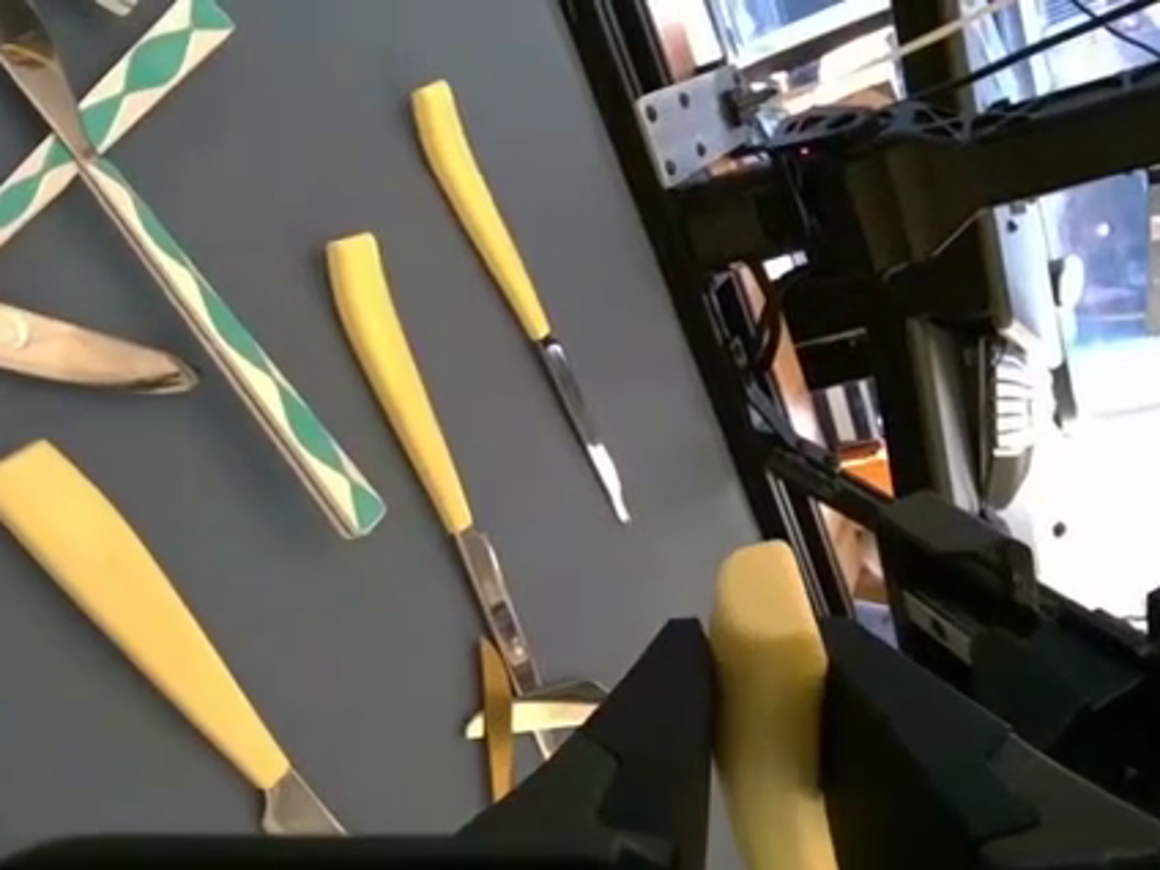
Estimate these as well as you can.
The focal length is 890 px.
What's the biggest dimension of the yellow handle at pixel [31, 488]?
Options: 2.1 inches | 1.1 inches | 8.8 inches | 4.3 inches
4.3 inches
